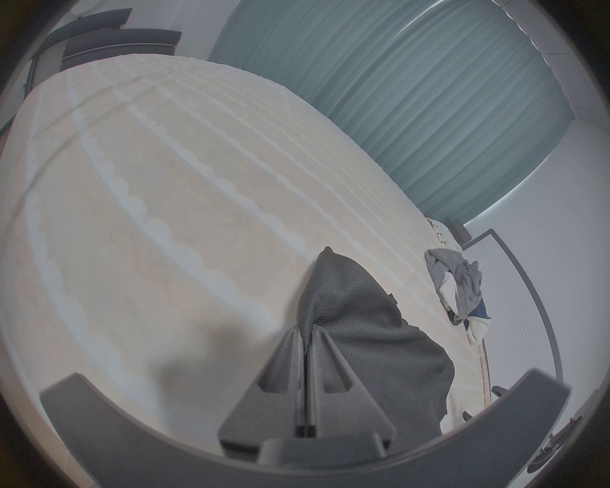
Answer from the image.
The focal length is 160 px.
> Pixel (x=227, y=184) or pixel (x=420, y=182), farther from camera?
pixel (x=420, y=182)
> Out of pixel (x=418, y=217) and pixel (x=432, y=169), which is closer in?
pixel (x=418, y=217)
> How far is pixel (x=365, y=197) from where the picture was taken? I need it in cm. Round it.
37
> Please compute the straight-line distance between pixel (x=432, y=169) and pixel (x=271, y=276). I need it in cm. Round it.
166
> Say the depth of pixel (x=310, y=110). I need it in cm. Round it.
78
